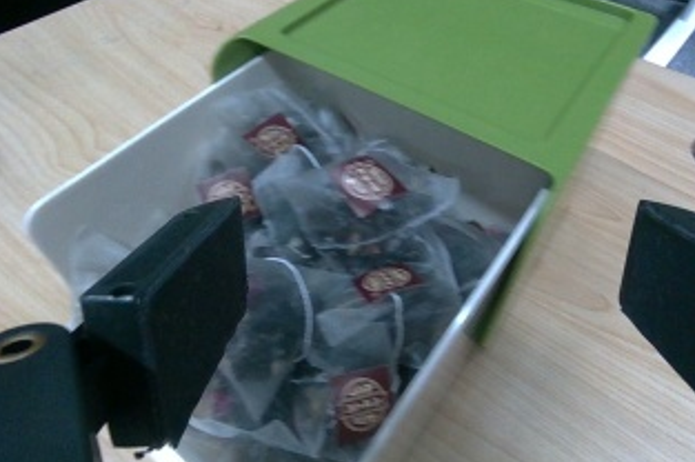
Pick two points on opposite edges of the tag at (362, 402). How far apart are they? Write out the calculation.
Physical size ≈ 1.9 cm
Opposite edges: (359, 371), (366, 437)
Size in the image = √((366 - 359)² + (437 - 371)²) = 66 px
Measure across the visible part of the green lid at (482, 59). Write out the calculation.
Physical size ≈ 13.6 cm
Opposite edges: (296, 2), (608, 99)
Size in the image = √((608 - 296)² + (99 - 2)²) = 327 px
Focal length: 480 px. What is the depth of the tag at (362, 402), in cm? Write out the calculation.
Depth = focal length × physical size / size in the image = 480 × 1.9 / 66 = 13.8 cm
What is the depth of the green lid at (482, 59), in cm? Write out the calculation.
Depth = focal length × physical size / size in the image = 480 × 13.6 / 327 = 20.0 cm
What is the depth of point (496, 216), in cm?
20.4
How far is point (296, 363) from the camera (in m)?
0.155
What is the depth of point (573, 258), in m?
0.283
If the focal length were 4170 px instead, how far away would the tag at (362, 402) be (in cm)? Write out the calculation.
Depth = focal length × physical size / size in the image = 4170 × 1.9 / 66 = 120.0 cm
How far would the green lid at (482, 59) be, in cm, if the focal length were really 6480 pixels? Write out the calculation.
Depth = focal length × physical size / size in the image = 6480 × 13.6 / 327 = 269.5 cm
